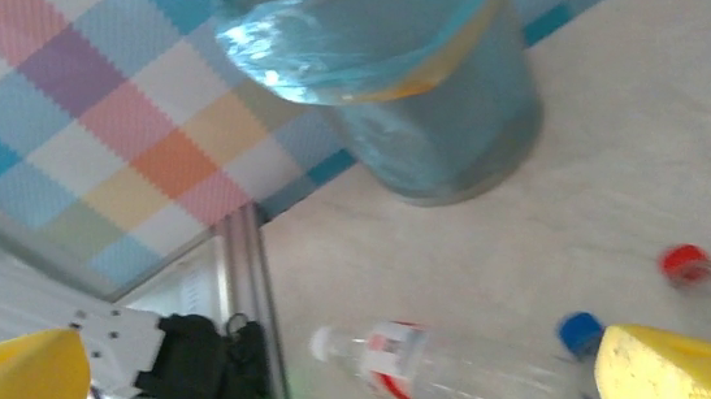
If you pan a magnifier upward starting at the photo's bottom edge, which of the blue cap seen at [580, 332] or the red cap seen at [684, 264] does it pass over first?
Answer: the blue cap
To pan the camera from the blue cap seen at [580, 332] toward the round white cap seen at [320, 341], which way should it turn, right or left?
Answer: left
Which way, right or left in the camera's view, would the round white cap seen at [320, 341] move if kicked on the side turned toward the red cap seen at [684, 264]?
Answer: left
